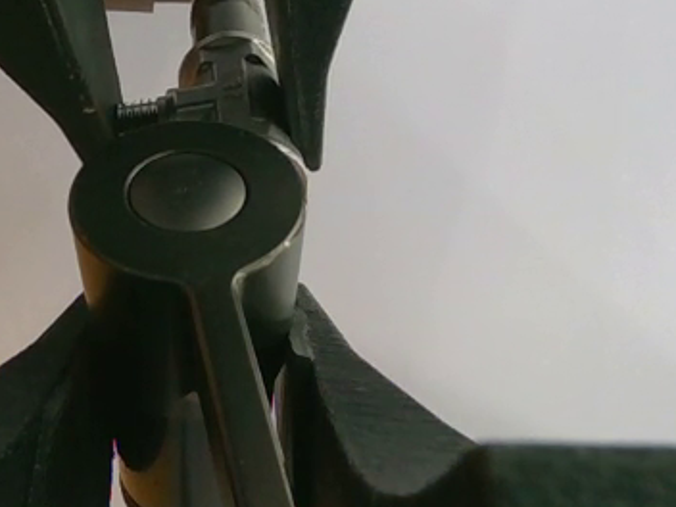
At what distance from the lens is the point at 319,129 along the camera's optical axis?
175mm

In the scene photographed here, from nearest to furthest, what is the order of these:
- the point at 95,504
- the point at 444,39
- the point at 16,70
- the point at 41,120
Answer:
the point at 95,504 < the point at 16,70 < the point at 41,120 < the point at 444,39

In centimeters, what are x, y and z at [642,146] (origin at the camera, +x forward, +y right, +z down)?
(82.8, 28.9, -10.4)

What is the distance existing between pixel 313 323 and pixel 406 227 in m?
0.671

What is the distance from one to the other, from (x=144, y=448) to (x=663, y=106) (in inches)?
31.81

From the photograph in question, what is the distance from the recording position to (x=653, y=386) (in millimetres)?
844

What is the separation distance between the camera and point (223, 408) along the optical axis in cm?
8.7

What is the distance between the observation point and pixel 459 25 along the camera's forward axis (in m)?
0.786

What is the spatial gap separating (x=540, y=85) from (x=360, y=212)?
21.2 centimetres

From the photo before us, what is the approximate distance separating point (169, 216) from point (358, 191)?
0.681 m

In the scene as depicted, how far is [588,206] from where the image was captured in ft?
2.693

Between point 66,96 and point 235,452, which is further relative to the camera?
point 66,96

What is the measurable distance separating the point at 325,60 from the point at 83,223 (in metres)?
0.075

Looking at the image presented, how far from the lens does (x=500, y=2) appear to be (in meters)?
0.792

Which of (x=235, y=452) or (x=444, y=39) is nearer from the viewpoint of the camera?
(x=235, y=452)

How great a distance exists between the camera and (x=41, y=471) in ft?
0.239

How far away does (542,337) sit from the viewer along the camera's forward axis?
819 millimetres

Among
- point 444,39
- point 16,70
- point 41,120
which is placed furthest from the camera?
point 444,39

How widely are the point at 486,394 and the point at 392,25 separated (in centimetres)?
35.8

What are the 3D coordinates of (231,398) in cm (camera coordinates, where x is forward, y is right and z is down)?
(8.8, -1.1, 1.5)

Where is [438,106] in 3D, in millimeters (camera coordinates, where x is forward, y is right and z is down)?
(787, 93, -139)

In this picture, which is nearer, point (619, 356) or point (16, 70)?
point (16, 70)

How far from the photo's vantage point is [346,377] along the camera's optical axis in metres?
0.100
